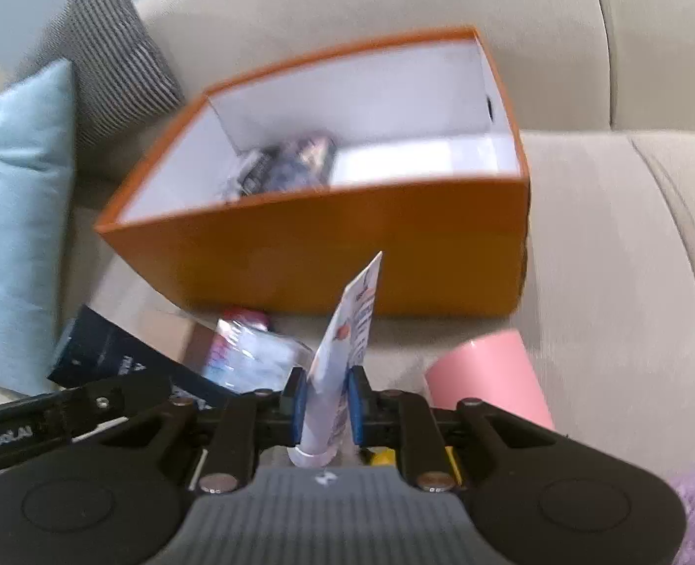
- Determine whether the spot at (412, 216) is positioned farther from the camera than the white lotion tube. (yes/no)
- yes
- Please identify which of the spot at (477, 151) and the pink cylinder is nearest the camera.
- the pink cylinder
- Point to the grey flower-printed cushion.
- I don't see the grey flower-printed cushion anywhere in the frame.
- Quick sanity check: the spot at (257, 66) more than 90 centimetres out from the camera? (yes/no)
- no
